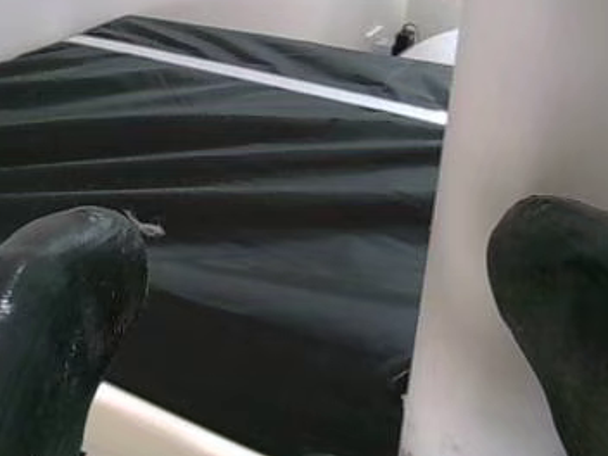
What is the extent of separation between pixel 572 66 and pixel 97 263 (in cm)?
6.5

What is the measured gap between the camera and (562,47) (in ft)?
0.301

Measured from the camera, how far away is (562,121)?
0.096 m

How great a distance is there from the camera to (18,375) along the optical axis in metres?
0.062

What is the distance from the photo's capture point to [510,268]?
0.094 metres

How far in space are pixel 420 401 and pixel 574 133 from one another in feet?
0.188

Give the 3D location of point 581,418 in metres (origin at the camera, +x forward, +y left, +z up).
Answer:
(0.080, -0.030, -0.021)

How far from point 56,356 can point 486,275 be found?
0.221ft

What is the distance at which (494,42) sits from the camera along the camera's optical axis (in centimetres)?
9.7

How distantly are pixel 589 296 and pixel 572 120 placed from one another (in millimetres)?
29

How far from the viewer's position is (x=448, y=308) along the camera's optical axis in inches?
4.58

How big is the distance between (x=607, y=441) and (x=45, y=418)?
56 millimetres

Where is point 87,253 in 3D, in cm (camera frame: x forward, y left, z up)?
(8.1, 2.5, -0.3)

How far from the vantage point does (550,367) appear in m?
0.088

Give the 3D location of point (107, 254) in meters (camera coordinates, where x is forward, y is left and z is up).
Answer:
(0.085, 0.024, -0.003)

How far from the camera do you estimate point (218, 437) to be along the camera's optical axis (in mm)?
225

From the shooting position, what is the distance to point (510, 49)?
0.095 metres

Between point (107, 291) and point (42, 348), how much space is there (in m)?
0.019
